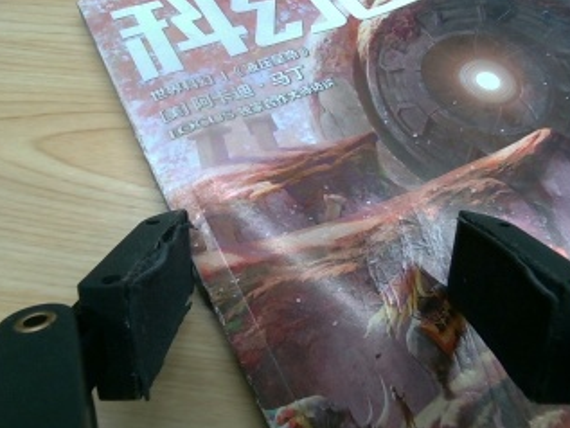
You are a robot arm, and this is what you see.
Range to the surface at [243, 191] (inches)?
The camera is 4.1 in from the surface at [243, 191].

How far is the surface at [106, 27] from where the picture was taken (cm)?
The camera is 14.3 cm from the surface at [106, 27].

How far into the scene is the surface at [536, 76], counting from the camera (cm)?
Roughly 14.7 cm from the viewpoint.

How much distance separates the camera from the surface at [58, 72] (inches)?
Estimated at 5.5 in.

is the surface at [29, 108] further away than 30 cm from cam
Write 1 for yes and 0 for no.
0

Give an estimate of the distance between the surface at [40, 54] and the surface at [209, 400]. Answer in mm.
approx 136 mm

